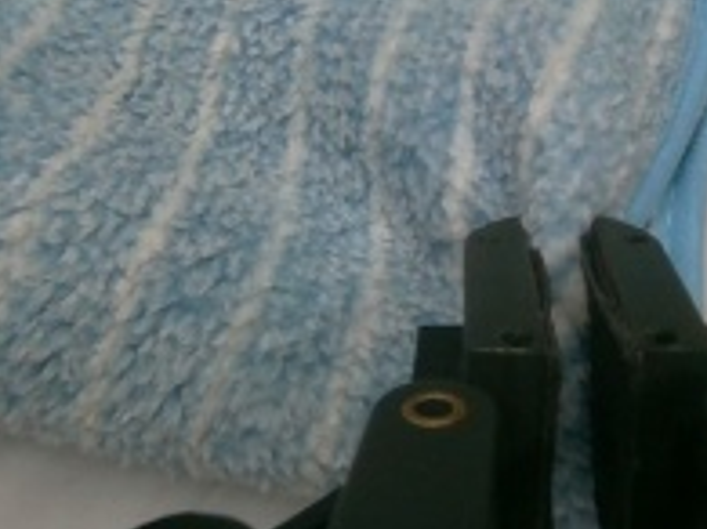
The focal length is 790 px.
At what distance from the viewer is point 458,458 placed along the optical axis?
0.201 feet

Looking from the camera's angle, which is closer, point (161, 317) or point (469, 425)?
point (469, 425)

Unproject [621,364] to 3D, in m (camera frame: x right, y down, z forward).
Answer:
(0.026, 0.010, 0.073)

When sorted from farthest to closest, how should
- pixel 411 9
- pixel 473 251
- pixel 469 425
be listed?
pixel 411 9, pixel 473 251, pixel 469 425

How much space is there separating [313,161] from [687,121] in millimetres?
52

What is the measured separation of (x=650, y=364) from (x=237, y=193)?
59 mm

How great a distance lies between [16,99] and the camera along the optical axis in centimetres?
11.4

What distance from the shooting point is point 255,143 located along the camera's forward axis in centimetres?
11.1

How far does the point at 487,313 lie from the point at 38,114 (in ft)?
0.230

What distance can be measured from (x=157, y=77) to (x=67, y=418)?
0.160 ft

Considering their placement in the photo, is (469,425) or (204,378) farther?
(204,378)

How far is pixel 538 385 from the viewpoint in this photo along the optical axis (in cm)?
7.2

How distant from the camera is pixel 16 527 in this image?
0.111 meters

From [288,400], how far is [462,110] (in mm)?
44

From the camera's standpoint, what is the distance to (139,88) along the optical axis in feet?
0.384

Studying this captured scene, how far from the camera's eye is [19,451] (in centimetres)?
10.5

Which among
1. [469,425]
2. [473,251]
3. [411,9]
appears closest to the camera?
[469,425]

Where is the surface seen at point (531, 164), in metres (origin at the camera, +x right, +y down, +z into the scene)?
(0.023, -0.013, 0.099)

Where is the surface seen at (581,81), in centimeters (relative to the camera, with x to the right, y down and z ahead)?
(3.1, -2.5, 10.3)

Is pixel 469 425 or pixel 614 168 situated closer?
pixel 469 425

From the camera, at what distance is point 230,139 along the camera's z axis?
111 mm

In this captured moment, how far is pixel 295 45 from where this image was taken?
0.118m

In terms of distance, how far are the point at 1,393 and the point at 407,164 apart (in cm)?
5.6
